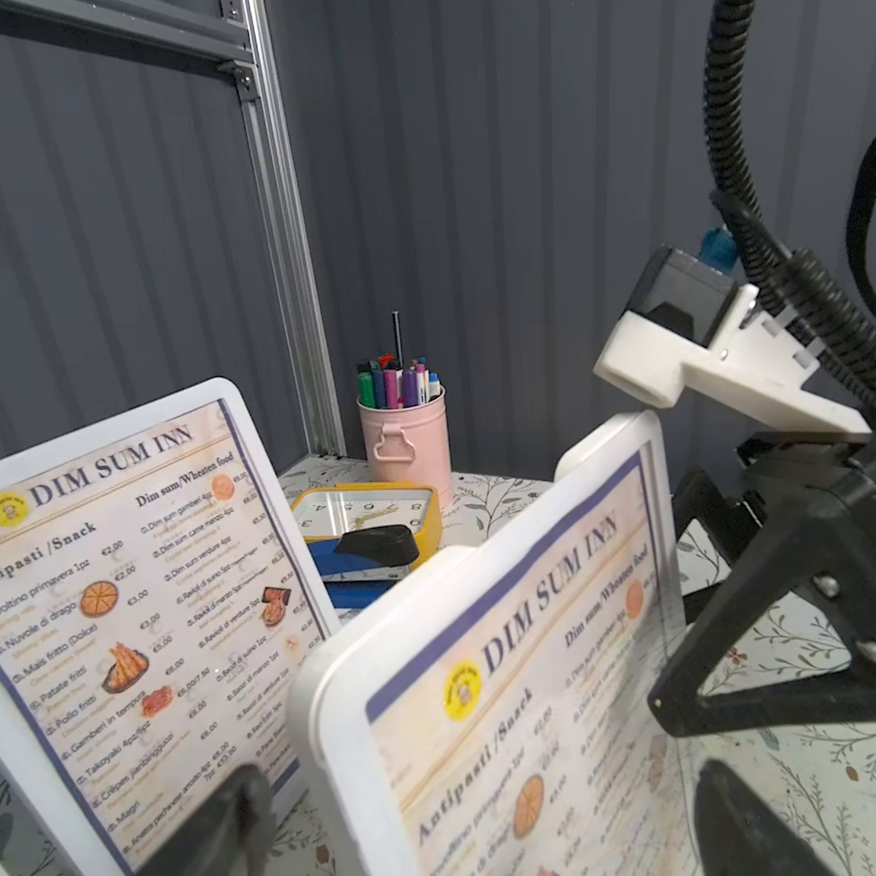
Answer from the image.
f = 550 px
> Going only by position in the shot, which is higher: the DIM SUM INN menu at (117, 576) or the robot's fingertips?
the DIM SUM INN menu at (117, 576)
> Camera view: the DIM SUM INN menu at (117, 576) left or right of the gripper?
left
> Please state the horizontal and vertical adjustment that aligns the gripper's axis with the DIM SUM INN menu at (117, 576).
162 mm left and 63 mm down
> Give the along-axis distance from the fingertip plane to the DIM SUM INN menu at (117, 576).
141 mm
